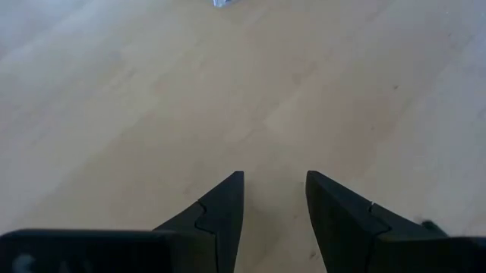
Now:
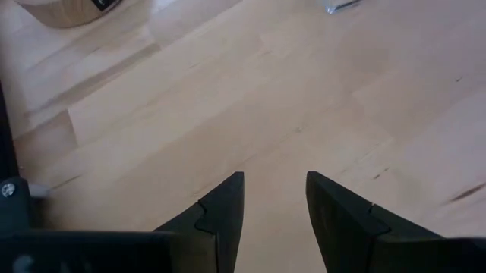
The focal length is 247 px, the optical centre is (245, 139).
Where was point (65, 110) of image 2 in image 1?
out of view
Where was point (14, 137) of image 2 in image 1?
out of view
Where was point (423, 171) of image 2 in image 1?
hidden
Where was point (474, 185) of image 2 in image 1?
hidden
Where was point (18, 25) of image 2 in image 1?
out of view
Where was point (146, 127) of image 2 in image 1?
out of view
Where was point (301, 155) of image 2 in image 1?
hidden
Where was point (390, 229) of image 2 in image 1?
on the gripper
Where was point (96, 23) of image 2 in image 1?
out of view
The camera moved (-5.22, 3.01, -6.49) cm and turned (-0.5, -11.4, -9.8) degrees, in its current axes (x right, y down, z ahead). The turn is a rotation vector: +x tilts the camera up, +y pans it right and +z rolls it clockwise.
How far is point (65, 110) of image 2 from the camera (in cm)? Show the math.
Match in image 1: out of view, so can't triangulate
Depth ≈ 23.6 cm
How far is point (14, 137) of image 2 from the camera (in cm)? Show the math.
Match in image 1: out of view, so can't triangulate
Depth ≈ 23.5 cm
